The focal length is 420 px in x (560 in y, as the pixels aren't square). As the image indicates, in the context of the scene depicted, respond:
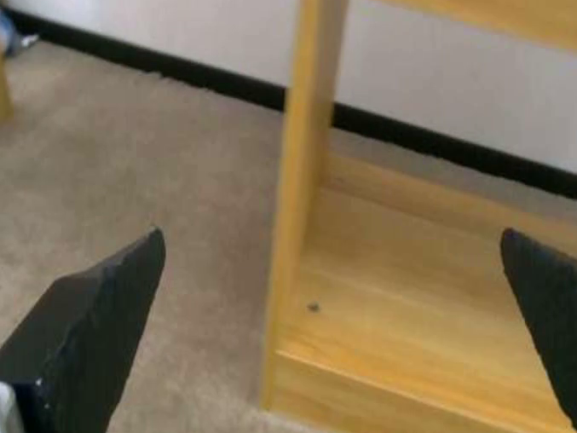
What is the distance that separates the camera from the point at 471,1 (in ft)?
0.87

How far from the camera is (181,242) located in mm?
717

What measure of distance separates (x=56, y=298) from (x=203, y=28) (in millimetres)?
997

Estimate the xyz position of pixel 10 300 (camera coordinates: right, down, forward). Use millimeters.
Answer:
(-392, 89, 589)

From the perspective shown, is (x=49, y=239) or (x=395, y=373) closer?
(x=395, y=373)

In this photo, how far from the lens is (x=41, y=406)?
0.07 metres

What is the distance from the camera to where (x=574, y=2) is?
0.821ft

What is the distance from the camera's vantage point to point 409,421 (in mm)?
489

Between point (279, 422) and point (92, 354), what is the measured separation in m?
0.48

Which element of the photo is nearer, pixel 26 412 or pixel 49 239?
pixel 26 412

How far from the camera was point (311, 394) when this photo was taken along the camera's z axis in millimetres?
507

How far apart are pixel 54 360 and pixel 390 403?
1.526 ft

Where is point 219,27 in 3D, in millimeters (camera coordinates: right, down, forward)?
(-163, -333, 1001)

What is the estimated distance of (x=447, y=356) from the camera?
524mm

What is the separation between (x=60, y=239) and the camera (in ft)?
2.22

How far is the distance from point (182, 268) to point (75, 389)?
0.62 m

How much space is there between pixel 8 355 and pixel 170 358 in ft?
1.71

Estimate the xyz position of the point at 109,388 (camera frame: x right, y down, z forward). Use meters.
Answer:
(-0.040, 0.029, 0.092)

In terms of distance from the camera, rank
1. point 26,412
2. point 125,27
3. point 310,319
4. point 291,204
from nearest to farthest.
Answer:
point 26,412 → point 291,204 → point 310,319 → point 125,27

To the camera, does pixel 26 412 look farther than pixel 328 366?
No

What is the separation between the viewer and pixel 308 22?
30.2 centimetres

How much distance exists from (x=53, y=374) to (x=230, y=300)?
23.02 inches

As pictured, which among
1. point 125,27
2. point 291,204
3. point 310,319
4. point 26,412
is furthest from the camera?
point 125,27
